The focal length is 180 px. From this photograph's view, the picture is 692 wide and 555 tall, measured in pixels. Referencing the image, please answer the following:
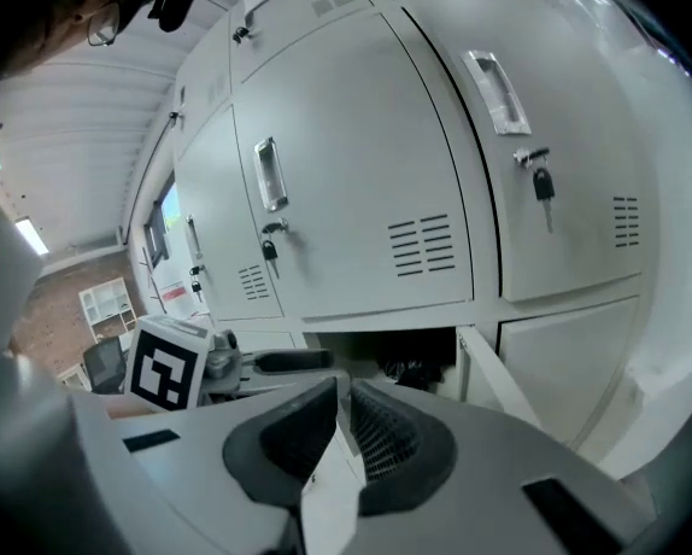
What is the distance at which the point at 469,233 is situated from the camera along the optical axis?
7.05 inches

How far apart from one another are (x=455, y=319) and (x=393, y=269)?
10.0 centimetres

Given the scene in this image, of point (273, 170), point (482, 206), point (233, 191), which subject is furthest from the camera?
point (233, 191)

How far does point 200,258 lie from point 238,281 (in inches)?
6.35

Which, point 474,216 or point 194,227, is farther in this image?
point 194,227

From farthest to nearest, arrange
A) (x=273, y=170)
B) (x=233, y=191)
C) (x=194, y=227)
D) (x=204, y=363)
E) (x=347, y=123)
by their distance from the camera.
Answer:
(x=194, y=227) → (x=233, y=191) → (x=273, y=170) → (x=347, y=123) → (x=204, y=363)

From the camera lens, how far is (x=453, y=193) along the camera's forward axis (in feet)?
0.57

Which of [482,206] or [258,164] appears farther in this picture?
[258,164]

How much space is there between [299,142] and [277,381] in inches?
11.50

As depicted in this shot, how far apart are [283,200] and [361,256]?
14.4cm

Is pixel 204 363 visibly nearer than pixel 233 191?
Yes

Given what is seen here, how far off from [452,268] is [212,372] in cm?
25.6

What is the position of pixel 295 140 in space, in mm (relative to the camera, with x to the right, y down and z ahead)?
(-70, -198, 224)

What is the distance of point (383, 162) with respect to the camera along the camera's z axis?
194 millimetres

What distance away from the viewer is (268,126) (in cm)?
23.3

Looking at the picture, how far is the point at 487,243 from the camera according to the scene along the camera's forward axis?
0.17 meters

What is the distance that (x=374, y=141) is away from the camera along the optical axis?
19.1 cm

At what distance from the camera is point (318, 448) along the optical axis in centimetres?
7.1

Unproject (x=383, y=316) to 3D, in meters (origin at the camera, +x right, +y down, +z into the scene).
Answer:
(0.052, 0.053, 0.242)

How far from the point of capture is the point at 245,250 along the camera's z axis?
1.048ft

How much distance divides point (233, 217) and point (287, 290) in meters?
0.18

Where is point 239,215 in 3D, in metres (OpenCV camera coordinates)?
(-0.198, -0.118, 0.303)

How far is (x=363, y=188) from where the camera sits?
0.21m
